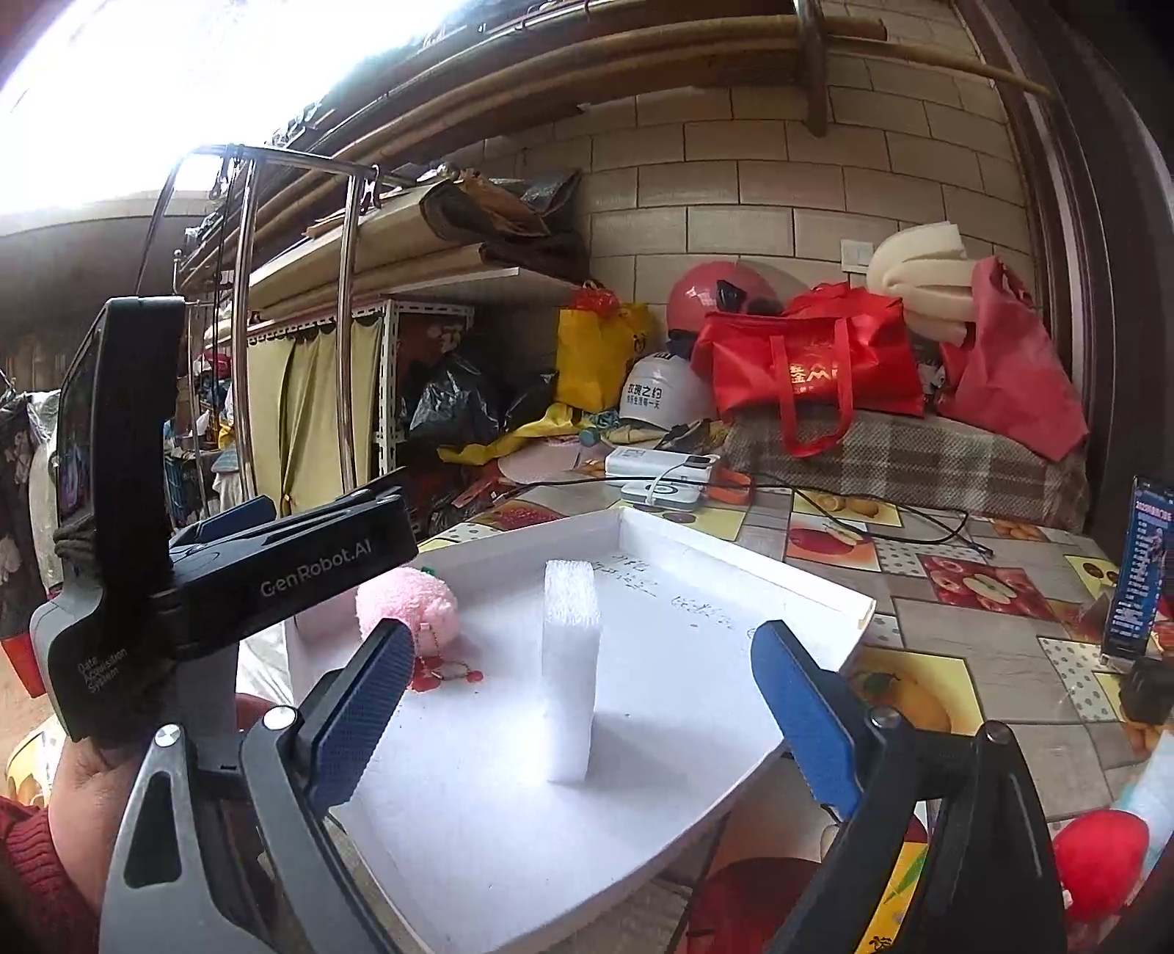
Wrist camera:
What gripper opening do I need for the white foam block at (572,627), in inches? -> 0.8 in.
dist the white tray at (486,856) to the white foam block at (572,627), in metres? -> 0.104 m.
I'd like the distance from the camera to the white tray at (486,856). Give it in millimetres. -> 134 mm.
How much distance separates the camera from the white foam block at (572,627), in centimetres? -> 15.1 cm.
